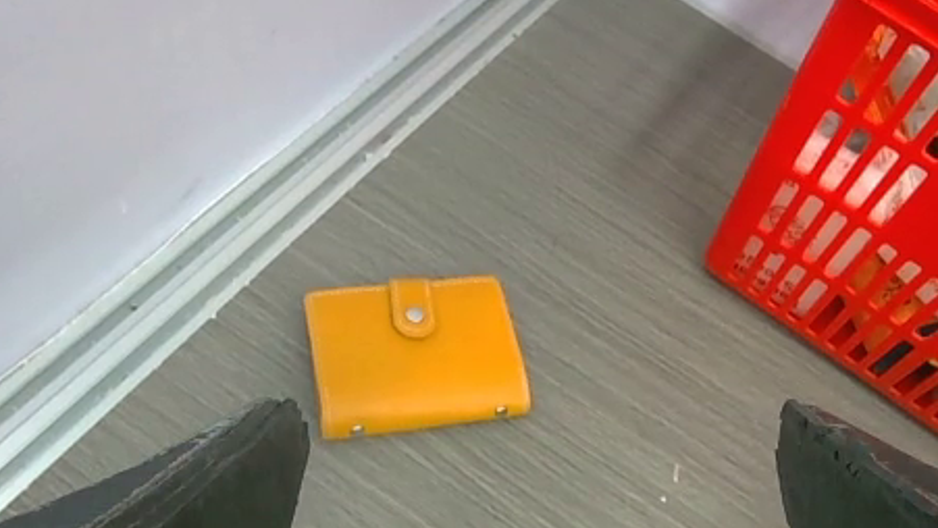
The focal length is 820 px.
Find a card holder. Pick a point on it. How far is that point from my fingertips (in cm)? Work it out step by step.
Where the fingertips would meet: pixel (539, 424), depth ≈ 14.9 cm
Card holder: pixel (412, 358), depth ≈ 40.0 cm
Forward = object depth − fingertip depth = 40.0 − 14.9 = 25.1 cm
Right of the fingertips ≈ -6.7 cm
Down from the fingertips ≈ -0.2 cm
Total distance = √(forward² + right² + down²) = √(25.1² + (-6.7)² + (-0.2)²) = 26.0 cm
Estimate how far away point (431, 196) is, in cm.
47.9
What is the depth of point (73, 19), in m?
0.313
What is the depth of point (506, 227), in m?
0.481
